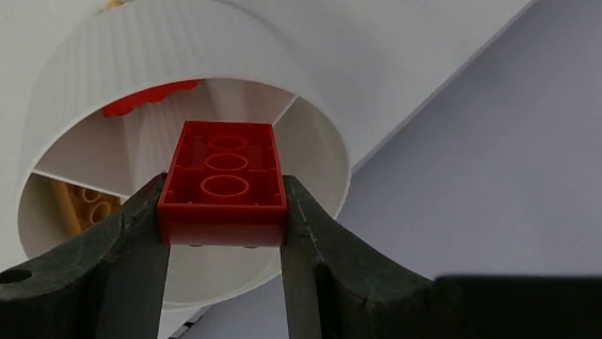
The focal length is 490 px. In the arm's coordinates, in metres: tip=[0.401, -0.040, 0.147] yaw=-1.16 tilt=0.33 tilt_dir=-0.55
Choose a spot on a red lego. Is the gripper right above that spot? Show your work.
Red lego: pixel (223, 196)
Spot straight below the gripper: (213, 148)
Offset right in the picture ≈ -0.005 m, ignoring height (the point only appears right of the landing spot because of the viewpoint)
Offset up in the picture ≈ 0.019 m, ignoring height (the point only appears below the landing spot because of the viewpoint)
Picture right, in the arm's axes = (cos(yaw), sin(yaw)) = (cos(-1.16), sin(-1.16)) = (0.399, -0.917)
Picture up, in the arm's axes = (-sin(yaw), cos(yaw)) = (0.917, 0.399)
Move = offset right * picture right + offset up * picture up = -0.005 * (0.399, -0.917) + 0.019 * (0.917, 0.399) = (0.015, 0.012) m
New position = tip + move = (0.401, -0.040) + (0.015, 0.012) = (0.416, -0.028) m
Distance to move = sqrt(0.015^2 + 0.012^2) = 0.019 m
Lined up (within 0.02 m)? 0.019 < 0.02, so yes
